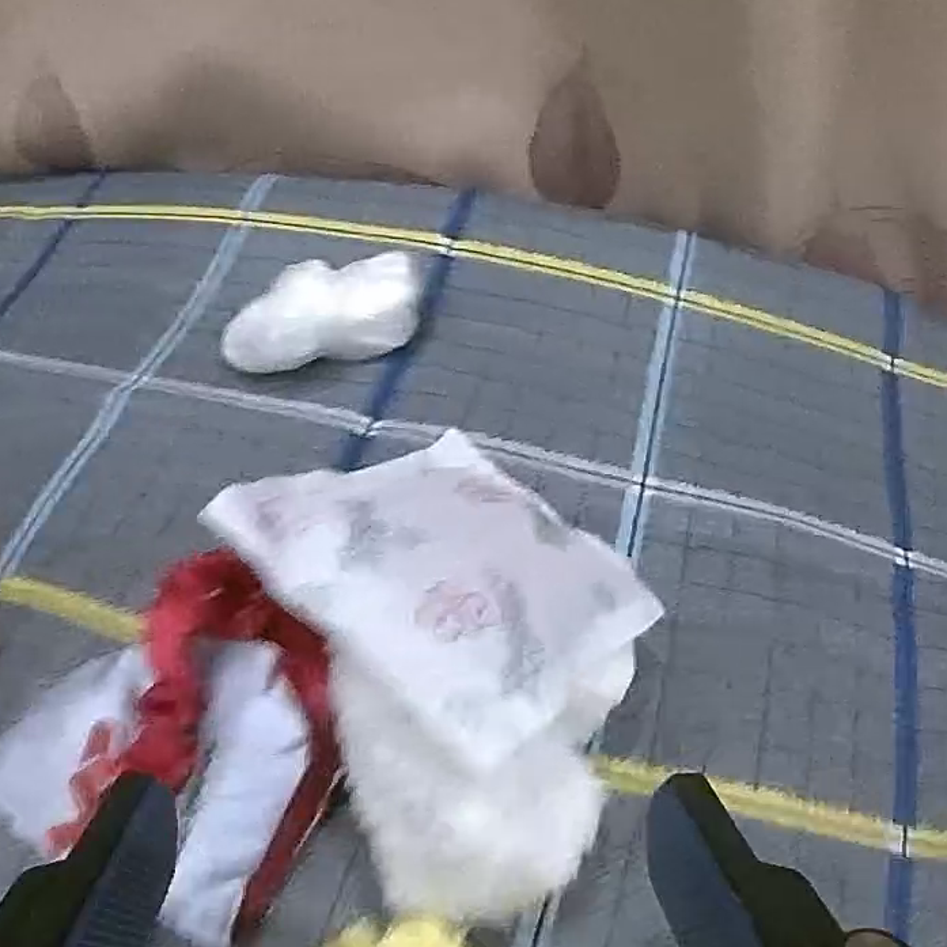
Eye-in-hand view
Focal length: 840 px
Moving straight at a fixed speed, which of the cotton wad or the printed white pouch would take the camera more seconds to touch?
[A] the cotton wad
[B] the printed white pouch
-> A
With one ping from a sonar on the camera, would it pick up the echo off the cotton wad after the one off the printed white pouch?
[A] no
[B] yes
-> B
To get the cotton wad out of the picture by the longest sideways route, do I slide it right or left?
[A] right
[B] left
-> A
